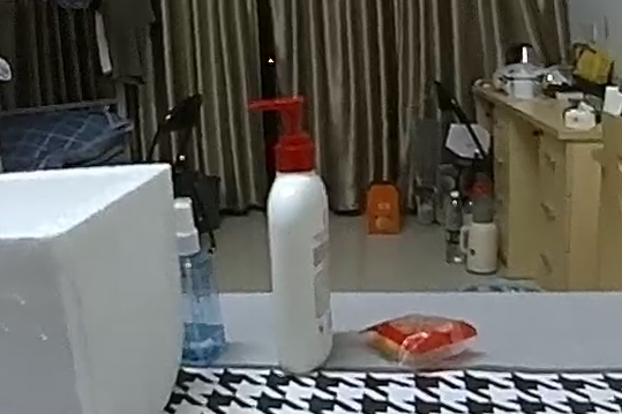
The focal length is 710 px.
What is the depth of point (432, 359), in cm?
50.8
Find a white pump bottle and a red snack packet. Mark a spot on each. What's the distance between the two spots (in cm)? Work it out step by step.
White pump bottle: at (300, 260), depth ≈ 49.5 cm
Red snack packet: at (419, 340), depth ≈ 51.0 cm
Offset across the image ≈ 10.6 cm
Depth offset = 51.0 - 49.5 = 1.5 cm
Straight-line distance = √(offset across the image² + depth offset²) = √(10.6² + 1.5²) = 10.7 cm
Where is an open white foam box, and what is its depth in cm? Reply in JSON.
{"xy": [15, 329], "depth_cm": 34.0}
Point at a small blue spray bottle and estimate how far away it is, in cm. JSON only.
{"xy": [196, 288], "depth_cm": 54.3}
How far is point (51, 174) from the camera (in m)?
0.495
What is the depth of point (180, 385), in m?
0.516
